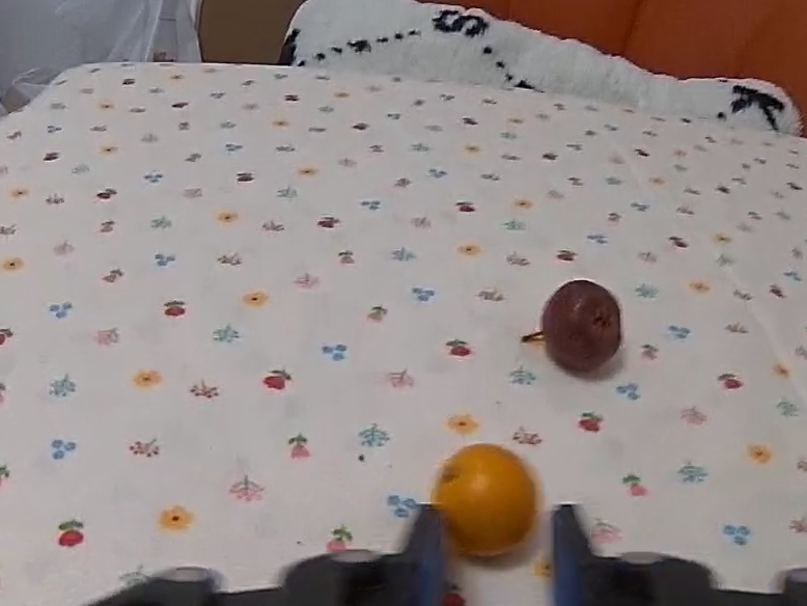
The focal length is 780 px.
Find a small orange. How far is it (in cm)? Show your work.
Location: (484, 499)
Opposite edges: (461, 448), (514, 552)
Span in the image = sqrt((514 - 461)**2 + (552 - 448)**2) = 117 px
True span ~ 2.6 cm
Depth = focal length * true span / span in the image = 780 * 2.6 / 117 = 17.3 cm
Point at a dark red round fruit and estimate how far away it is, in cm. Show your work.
Location: (583, 326)
Opposite edges: (560, 367), (606, 288)
Span in the image = sqrt((606 - 560)**2 + (367 - 288)**2) = 91 px
True span ~ 2.7 cm
Depth = focal length * true span / span in the image = 780 * 2.7 / 91 = 23.1 cm
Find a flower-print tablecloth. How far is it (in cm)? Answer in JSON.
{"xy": [197, 312], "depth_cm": 22.0}
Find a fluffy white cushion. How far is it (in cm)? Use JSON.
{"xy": [540, 57], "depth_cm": 63.8}
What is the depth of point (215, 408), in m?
0.192
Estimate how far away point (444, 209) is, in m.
0.293
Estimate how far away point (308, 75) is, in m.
0.379
